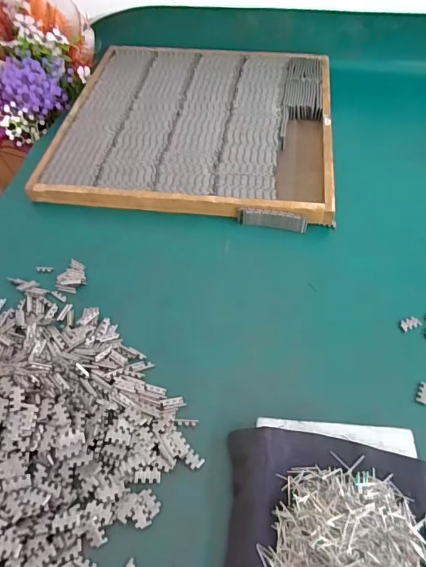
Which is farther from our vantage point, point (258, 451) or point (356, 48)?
point (356, 48)

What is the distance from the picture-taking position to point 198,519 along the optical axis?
347 millimetres

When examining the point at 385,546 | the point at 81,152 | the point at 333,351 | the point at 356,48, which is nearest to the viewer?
the point at 385,546

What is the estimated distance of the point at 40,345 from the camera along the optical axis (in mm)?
432

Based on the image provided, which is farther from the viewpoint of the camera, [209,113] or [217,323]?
[209,113]

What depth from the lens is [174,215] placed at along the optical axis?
0.56 meters

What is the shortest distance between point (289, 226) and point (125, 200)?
21.1 cm

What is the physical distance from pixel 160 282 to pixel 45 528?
26.0cm

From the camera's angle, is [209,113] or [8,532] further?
[209,113]

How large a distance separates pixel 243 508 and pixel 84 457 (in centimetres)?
14.1

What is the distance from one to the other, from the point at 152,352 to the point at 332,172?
330mm

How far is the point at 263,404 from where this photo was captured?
0.41 metres

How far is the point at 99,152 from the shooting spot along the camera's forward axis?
1.947 ft

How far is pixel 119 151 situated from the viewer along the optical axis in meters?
0.59

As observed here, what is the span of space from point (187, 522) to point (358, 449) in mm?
155

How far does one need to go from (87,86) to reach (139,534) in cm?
65.1

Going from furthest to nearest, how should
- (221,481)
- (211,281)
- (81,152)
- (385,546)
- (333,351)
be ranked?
(81,152), (211,281), (333,351), (221,481), (385,546)

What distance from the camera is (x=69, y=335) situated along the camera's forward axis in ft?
1.45

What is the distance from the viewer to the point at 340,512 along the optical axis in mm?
322

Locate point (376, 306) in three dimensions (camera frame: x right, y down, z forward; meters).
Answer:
(0.182, 0.025, 0.472)

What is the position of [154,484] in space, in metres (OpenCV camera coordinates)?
(-0.050, 0.170, 0.359)

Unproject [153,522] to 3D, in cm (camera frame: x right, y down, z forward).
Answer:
(-4.8, 19.4, 34.3)

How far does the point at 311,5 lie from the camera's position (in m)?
0.69
